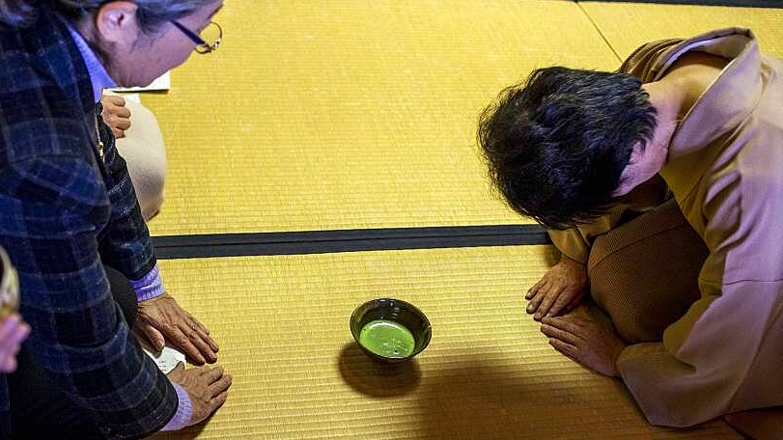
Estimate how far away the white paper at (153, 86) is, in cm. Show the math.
Edges: (106, 89), (170, 72)
Physical span ≈ 19.5 cm
Span in pixels = √((170 - 106)² + (89 - 72)²) = 66 px
Focal length ≈ 810 px
Depth = focal length × physical span / span in pixels = 810 × 19.5 / 66 = 239.3 cm
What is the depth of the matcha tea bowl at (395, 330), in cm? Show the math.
Edges: (349, 330), (432, 330)
Physical span ≈ 18.6 cm
Span in pixels = 432 - 349 = 83 px
Depth = focal length × physical span / span in pixels = 810 × 18.6 / 83 = 181.5 cm
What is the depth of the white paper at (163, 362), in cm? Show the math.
Edges: (148, 355), (185, 356)
Physical span ≈ 8.2 cm
Span in pixels = √((185 - 148)² + (356 - 355)²) = 37 px
Depth = focal length × physical span / span in pixels = 810 × 8.2 / 37 = 179.5 cm
